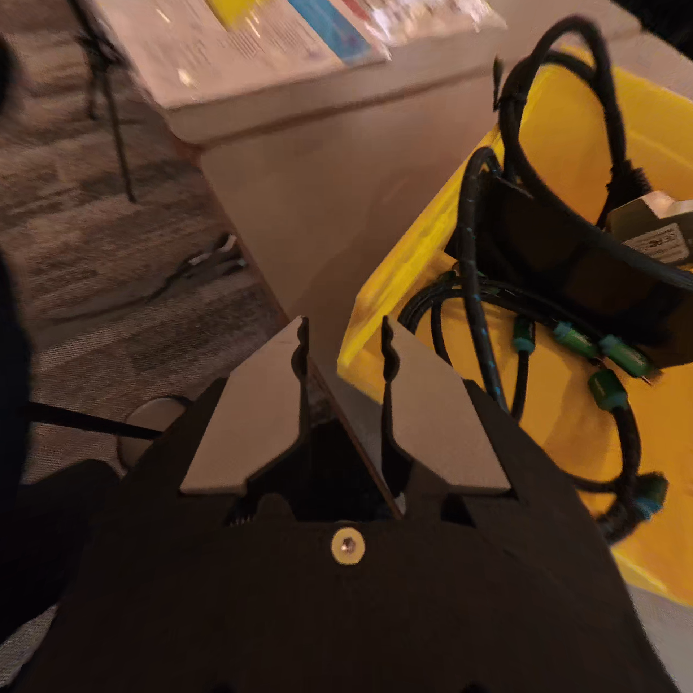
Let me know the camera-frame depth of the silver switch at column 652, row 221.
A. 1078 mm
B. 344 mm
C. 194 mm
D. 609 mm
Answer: C. 194 mm
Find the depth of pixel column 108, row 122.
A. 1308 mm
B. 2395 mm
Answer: A. 1308 mm
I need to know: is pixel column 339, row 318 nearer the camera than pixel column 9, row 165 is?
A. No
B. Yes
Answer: B. Yes
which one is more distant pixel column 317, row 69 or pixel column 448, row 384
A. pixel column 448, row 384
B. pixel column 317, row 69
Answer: B. pixel column 317, row 69
